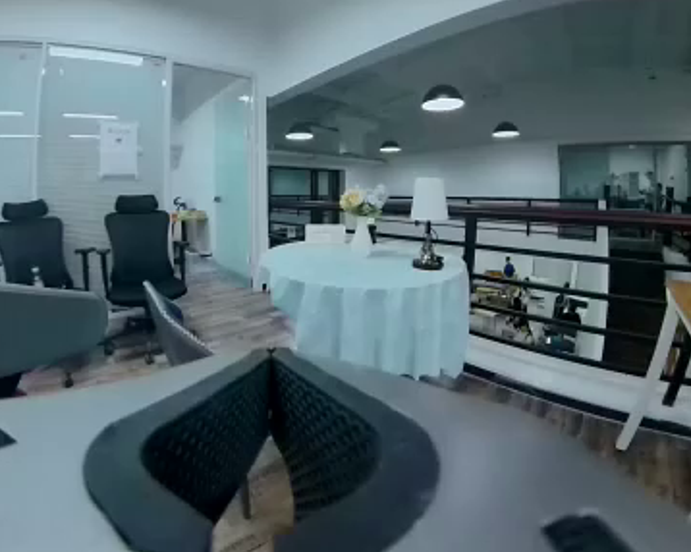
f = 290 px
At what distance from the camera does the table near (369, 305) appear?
104 cm

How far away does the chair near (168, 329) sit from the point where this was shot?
61 cm

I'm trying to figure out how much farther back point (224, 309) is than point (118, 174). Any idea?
84 cm

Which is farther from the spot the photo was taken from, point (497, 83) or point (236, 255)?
point (497, 83)

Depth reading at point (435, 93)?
305 cm

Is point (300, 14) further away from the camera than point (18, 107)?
yes

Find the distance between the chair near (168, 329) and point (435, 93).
365 cm

